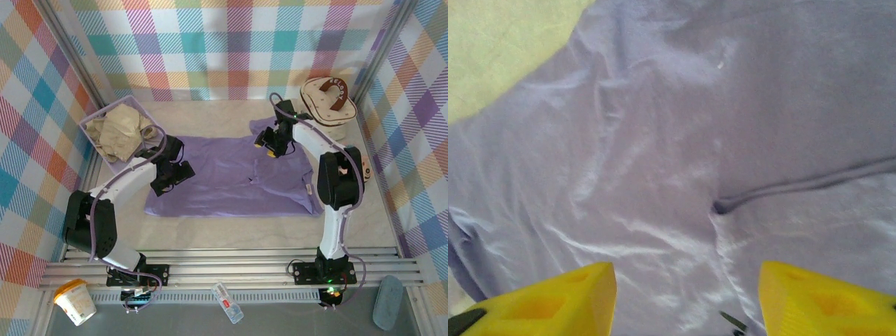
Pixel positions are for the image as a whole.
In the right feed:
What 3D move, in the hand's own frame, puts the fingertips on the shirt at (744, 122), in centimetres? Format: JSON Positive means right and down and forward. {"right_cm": 2.9, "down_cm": -2.9, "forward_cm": 7.1}
